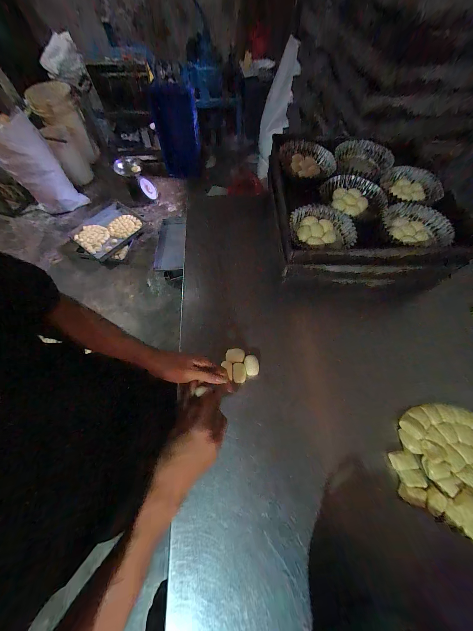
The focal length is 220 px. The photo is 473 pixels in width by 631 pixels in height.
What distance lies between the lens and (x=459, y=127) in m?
0.67

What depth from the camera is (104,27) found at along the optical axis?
139.8 centimetres

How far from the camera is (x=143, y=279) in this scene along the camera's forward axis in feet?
5.29

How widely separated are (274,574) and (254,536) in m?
0.06

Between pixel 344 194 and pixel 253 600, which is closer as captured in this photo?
pixel 253 600

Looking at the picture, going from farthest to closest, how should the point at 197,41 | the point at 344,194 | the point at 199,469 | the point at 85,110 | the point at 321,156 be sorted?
the point at 85,110, the point at 197,41, the point at 321,156, the point at 344,194, the point at 199,469

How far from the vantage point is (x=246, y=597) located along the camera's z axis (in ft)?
1.20

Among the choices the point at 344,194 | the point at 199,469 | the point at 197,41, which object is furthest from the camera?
the point at 197,41

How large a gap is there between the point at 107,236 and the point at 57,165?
26.49 inches

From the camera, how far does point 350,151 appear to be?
2.143 ft

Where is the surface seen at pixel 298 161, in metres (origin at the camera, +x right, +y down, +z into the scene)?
(0.178, -0.445, 0.636)

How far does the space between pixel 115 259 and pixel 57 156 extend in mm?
965

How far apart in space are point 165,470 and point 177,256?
5.043 feet

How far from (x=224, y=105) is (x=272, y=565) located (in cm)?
249.0

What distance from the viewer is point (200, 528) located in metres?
0.40

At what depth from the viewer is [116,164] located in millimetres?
1685

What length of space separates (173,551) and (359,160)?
104.0cm

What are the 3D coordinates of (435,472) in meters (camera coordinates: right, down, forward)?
(0.377, 0.298, 0.417)

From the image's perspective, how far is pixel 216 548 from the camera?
0.39 meters

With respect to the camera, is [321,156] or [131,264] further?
[131,264]

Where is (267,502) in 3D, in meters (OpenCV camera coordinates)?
(0.059, 0.354, 0.416)

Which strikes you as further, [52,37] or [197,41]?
[52,37]

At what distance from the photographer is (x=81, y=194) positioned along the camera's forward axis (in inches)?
71.88
